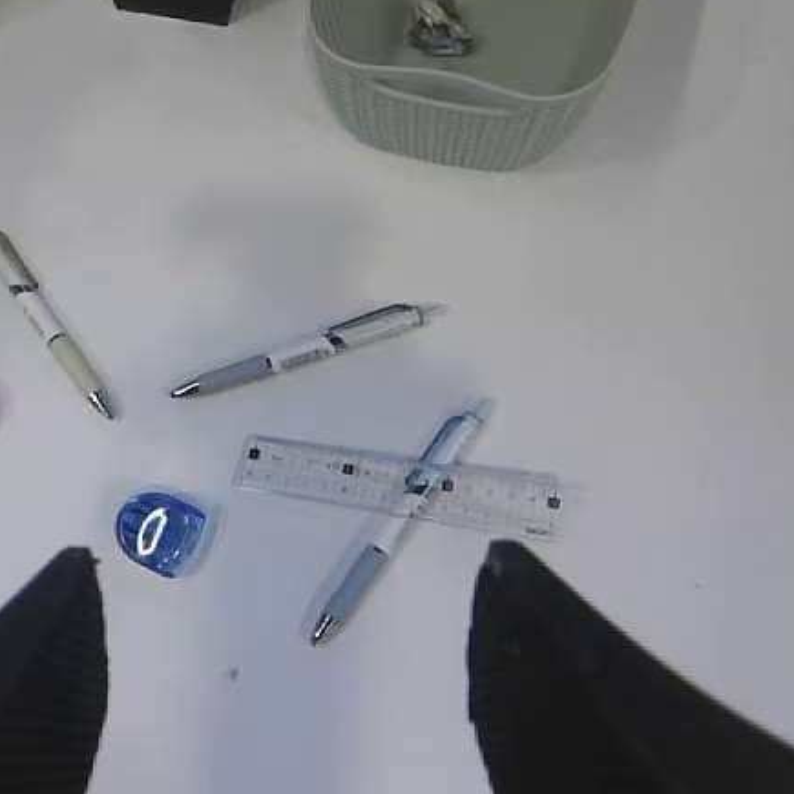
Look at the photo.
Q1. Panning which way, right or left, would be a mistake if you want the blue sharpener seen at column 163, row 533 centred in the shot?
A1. right

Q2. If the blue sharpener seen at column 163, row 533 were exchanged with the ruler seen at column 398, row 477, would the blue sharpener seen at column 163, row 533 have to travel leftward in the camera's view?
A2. no

